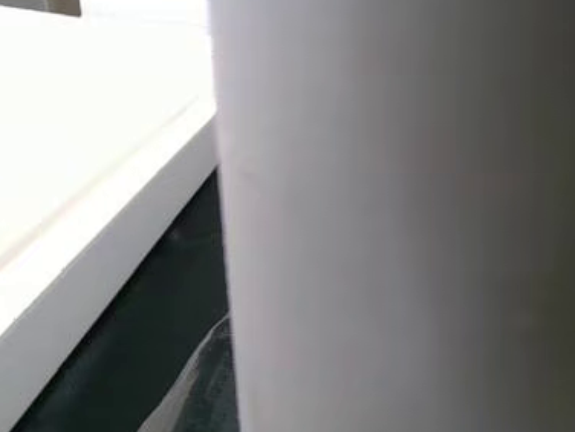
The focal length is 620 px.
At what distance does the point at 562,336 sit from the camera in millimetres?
50

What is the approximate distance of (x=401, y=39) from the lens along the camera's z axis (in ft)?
0.160

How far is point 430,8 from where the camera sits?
0.047 meters

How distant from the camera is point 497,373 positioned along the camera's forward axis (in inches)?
2.08

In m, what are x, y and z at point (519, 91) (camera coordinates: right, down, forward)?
(0.017, -0.009, 0.045)

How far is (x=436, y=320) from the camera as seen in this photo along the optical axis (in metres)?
0.053

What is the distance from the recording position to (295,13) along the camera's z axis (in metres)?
0.054

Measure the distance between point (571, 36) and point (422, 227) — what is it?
0.061ft

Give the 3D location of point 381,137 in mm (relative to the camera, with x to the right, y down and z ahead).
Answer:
(8, -7, 51)

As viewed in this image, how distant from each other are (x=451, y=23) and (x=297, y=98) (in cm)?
1.5

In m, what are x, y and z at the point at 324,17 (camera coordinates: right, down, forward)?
(0.003, -0.017, 0.052)

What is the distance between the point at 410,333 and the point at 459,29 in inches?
1.03

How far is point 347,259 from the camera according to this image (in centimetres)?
5.6

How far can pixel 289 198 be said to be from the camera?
5.9 cm

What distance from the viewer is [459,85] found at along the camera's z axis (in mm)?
47
